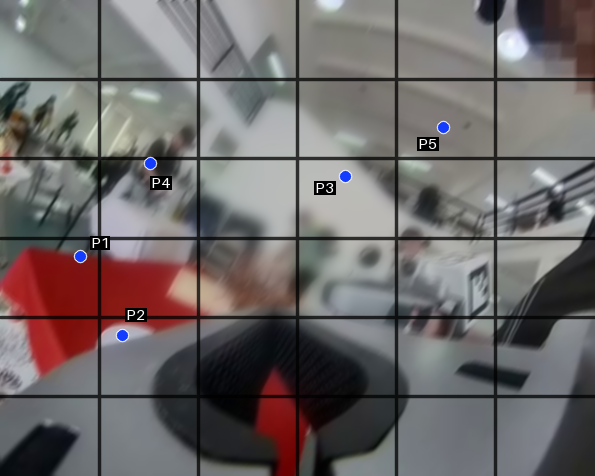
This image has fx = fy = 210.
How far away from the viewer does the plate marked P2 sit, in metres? About 0.31 m from the camera.
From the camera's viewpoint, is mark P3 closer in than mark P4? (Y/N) N
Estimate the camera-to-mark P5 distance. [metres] Approximately 4.98 m.
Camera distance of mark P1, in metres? Roughly 0.40 m.
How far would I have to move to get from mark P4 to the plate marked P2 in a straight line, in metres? Somewhere around 1.83 m.
